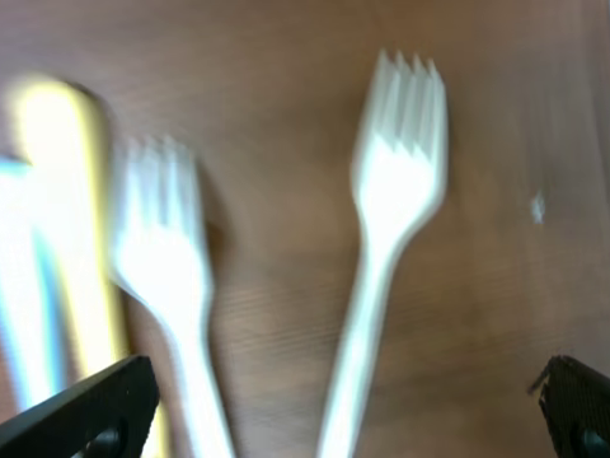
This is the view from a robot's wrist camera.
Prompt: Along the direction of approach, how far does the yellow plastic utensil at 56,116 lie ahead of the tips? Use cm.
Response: Approximately 6.6 cm

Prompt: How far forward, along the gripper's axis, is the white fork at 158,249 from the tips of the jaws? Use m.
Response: Approximately 0.047 m

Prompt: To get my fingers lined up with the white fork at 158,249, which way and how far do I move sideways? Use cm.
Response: 6.3 cm to the left

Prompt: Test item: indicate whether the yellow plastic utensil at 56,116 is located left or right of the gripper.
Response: Left

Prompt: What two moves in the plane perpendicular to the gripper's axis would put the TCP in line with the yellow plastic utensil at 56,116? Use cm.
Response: 9.6 cm to the left and 4.7 cm up

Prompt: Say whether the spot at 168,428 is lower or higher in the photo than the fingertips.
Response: Lower

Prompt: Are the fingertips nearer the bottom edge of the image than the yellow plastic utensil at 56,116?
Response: Yes

